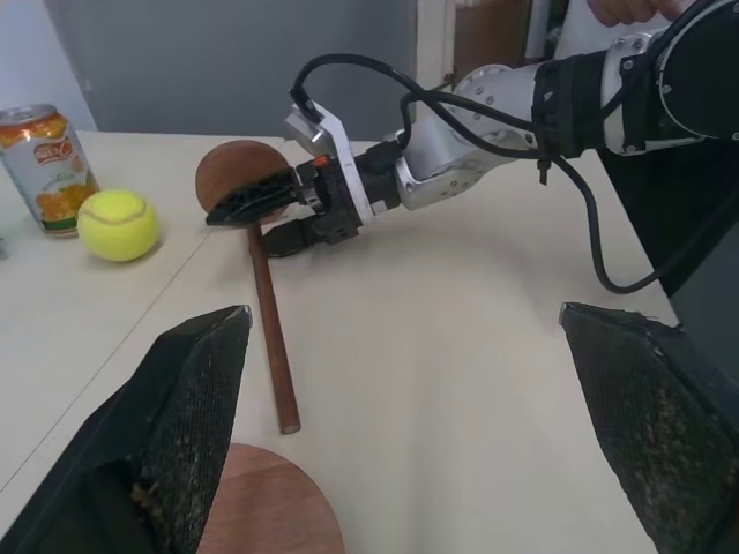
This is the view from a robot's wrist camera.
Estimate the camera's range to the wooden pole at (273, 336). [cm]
31.2 cm
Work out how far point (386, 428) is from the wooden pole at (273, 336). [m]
0.102 m
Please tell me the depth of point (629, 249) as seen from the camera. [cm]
38.9 cm
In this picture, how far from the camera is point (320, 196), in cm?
33.3 cm
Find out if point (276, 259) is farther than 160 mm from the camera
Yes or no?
yes
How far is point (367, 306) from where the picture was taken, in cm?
34.7 cm
